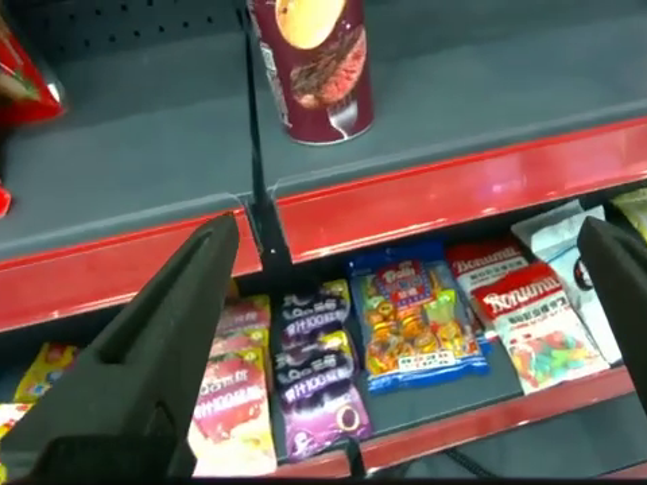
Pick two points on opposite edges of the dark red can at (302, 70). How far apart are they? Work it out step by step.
Real size ≈ 6.4 cm
Edge pixels: (266, 74), (369, 65)
Size in the image = √((369 − 266)² + (74 − 65)²) = 103 px
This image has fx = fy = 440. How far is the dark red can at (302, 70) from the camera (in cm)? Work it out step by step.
Distance from the camera = focal length × real size ÷ size in the image = 440 × 6.4 ÷ 103 = 27.3 cm
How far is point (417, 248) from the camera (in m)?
0.726
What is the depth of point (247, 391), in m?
0.594
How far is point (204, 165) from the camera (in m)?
0.289
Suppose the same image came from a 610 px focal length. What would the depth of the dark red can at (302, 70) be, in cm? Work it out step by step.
Distance from the camera = focal length × real size ÷ size in the image = 610 × 6.4 ÷ 103 = 37.9 cm
